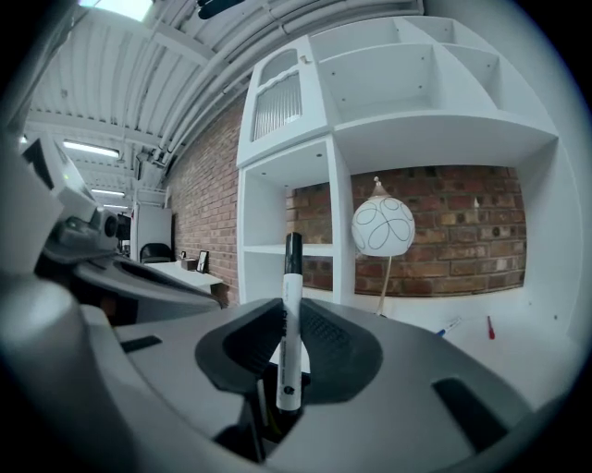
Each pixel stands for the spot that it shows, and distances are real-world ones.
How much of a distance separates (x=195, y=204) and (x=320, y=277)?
1.488m

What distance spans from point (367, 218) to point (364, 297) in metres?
0.320

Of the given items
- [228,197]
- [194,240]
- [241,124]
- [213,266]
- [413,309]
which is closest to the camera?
[413,309]

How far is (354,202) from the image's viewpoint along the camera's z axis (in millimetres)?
519

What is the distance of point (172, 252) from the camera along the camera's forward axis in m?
1.732

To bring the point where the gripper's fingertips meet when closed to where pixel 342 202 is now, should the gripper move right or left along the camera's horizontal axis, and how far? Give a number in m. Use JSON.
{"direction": "right", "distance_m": 0.106}

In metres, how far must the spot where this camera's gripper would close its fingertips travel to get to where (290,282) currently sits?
0.014

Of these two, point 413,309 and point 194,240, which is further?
point 194,240

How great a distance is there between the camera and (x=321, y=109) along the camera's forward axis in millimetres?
252

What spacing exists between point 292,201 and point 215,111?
179.1cm

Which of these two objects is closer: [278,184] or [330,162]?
[330,162]

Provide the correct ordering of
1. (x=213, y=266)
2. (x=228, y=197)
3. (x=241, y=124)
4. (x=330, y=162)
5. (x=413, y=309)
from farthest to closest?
(x=213, y=266)
(x=228, y=197)
(x=241, y=124)
(x=413, y=309)
(x=330, y=162)

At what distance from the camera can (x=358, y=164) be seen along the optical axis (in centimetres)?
39.3

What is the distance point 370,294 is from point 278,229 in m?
0.434

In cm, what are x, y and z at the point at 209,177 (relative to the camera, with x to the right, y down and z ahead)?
(-82.0, -51.8, 118.1)

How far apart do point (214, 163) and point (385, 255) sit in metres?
1.489

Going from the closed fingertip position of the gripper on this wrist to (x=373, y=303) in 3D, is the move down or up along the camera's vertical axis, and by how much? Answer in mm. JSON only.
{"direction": "down", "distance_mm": 187}

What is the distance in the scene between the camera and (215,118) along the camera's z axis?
130.9 centimetres

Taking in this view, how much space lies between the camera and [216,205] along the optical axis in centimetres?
106.4

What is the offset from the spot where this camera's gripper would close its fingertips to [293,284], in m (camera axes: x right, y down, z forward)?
(0.006, -0.007, 0.010)

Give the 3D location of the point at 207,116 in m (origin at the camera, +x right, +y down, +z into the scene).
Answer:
(-1.139, -1.507, 1.346)

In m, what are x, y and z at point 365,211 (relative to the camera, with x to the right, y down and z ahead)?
(0.138, -0.039, 0.252)

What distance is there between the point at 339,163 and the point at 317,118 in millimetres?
113

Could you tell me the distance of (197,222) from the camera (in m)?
1.276

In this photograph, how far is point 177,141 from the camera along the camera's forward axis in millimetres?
1545

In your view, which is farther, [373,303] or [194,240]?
[194,240]

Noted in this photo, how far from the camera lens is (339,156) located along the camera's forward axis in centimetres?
31.1
